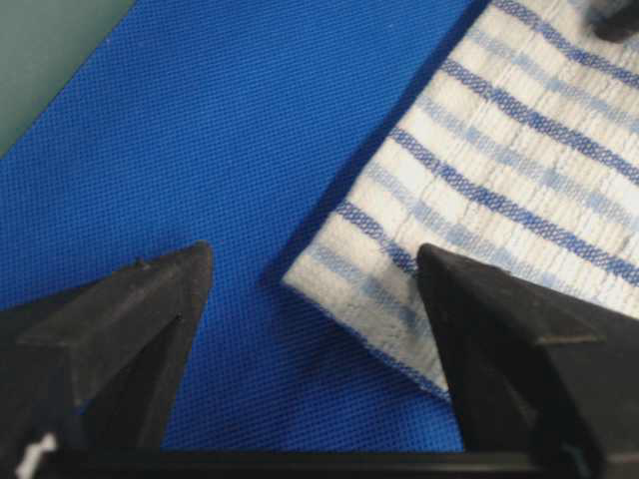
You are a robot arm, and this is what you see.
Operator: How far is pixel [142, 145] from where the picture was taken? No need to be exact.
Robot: about 18 centimetres
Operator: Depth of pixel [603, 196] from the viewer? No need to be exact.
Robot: about 17 centimetres
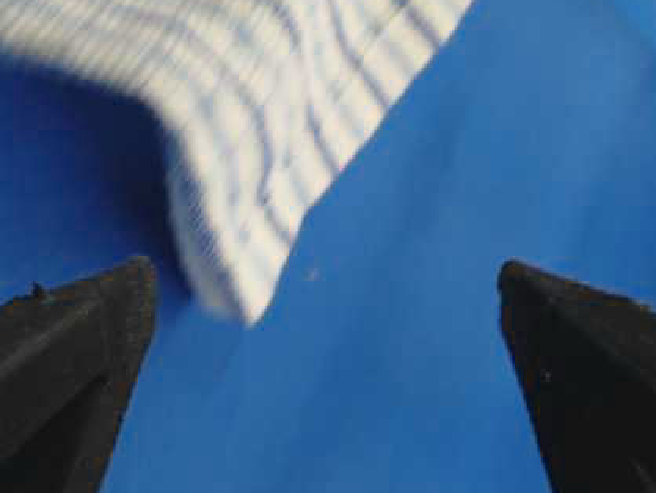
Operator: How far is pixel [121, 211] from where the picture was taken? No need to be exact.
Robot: about 23 centimetres
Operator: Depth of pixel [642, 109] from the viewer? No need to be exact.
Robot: about 34 centimetres
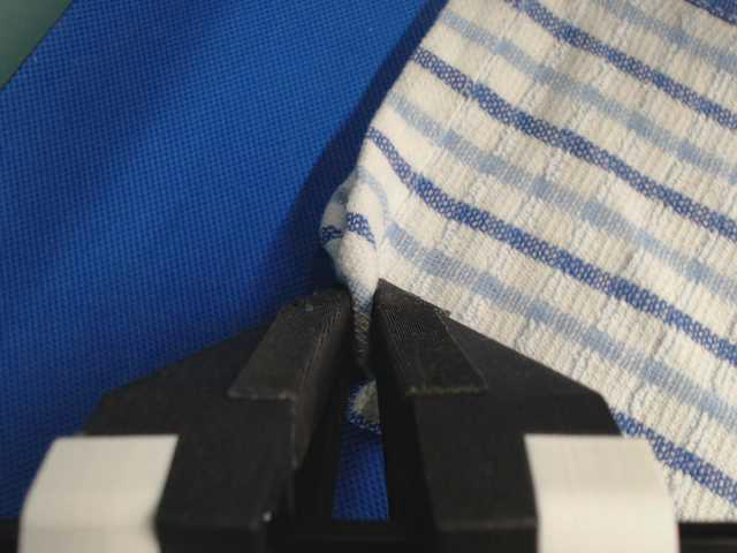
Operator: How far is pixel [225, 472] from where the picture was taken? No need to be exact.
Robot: about 7 centimetres
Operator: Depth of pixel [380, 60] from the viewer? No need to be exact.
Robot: about 17 centimetres
